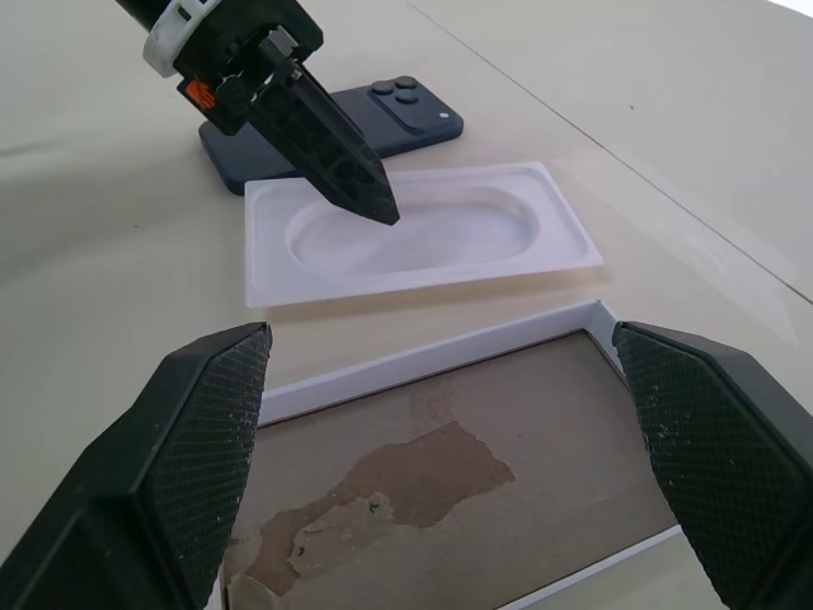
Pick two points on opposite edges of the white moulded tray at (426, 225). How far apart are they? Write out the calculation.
Actual span ≈ 17.5 cm
Endpoints: (247, 245), (571, 209)
Span in the image = √((571 - 247)² + (245 - 209)²) = 326 px
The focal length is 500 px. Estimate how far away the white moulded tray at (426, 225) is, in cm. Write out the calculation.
Depth = focal length · actual span / span in the image = 500 · 17.5 / 326 = 26.8 cm
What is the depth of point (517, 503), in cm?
16.9
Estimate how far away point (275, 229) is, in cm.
25.1
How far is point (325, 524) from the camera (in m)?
0.165
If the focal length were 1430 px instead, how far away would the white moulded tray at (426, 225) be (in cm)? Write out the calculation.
Depth = focal length · actual span / span in the image = 1430 · 17.5 / 326 = 76.8 cm
